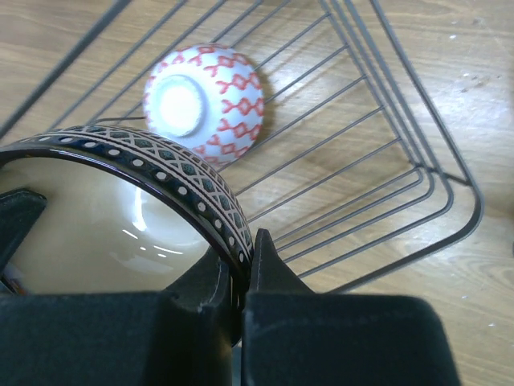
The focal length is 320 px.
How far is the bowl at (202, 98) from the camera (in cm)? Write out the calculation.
True size: about 10.6 cm
Edge pixels: (153, 69), (260, 128)
Apparent size = sqrt((260 - 153)^2 + (128 - 69)^2) = 122 px
Depth = focal length * true size / apparent size = 320 * 10.6 / 122 = 27.8 cm
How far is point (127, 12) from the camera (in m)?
0.338
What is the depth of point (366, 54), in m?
0.281
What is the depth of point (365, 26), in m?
0.276
